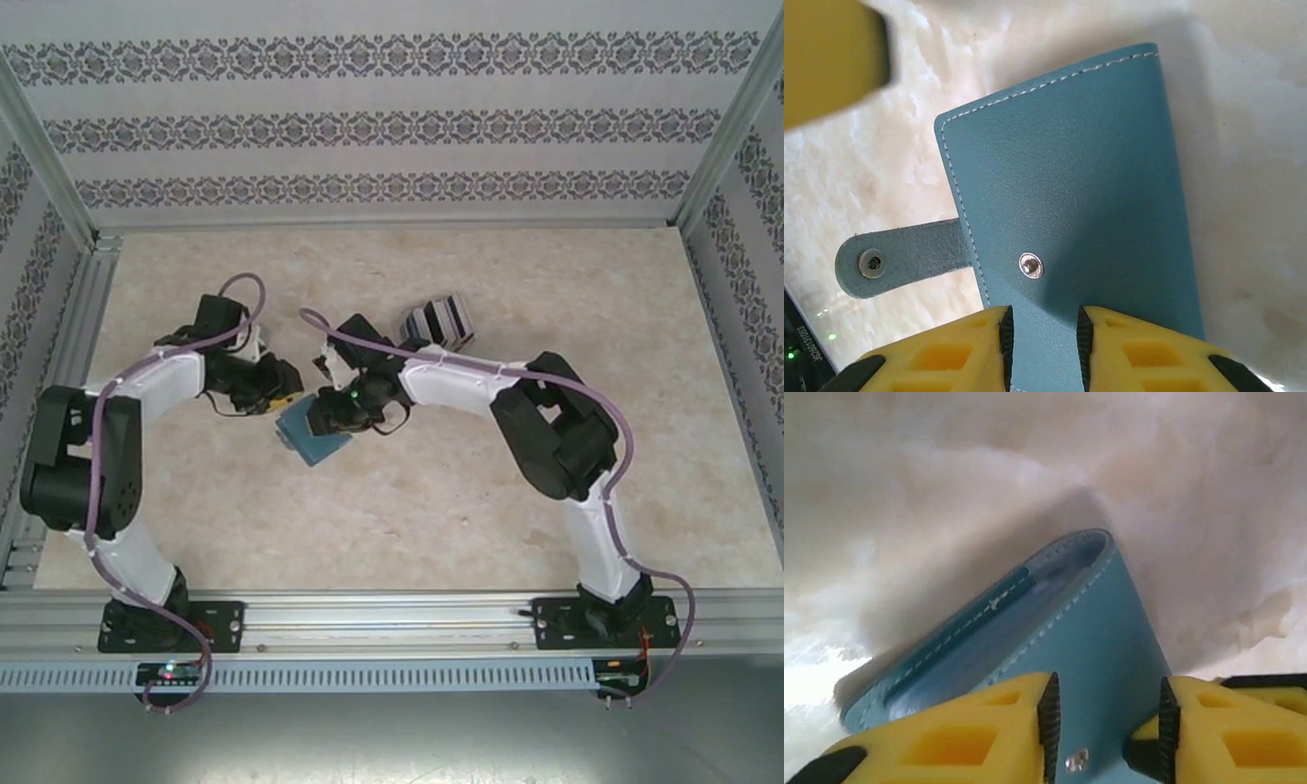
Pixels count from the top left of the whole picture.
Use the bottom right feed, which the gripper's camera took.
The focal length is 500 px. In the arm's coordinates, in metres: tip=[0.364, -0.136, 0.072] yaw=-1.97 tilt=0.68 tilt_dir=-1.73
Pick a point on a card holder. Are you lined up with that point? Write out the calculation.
Card holder: pixel (1077, 627)
Where the gripper would land if lowered vertically: (1006, 613)
Offset right in the picture ≈ 0.016 m
Offset up in the picture ≈ -0.005 m
Picture right, in the arm's axes = (cos(yaw), sin(yaw)) = (cos(-1.97), sin(-1.97)) = (-0.389, -0.921)
Picture up, in the arm's axes = (-sin(yaw), cos(yaw)) = (0.921, -0.389)
Move = offset right × picture right + offset up × picture up = 0.016 × (-0.389, -0.921) + (-0.005) × (0.921, -0.389) = (-0.011, -0.013) m
New position = tip + move = (0.364, -0.136) + (-0.011, -0.013) = (0.353, -0.149) m
Distance to move = √((-0.011)² + (-0.013)²) = 0.017 m
Lined up (within 0.02 m)? 0.017 < 0.02, so yes
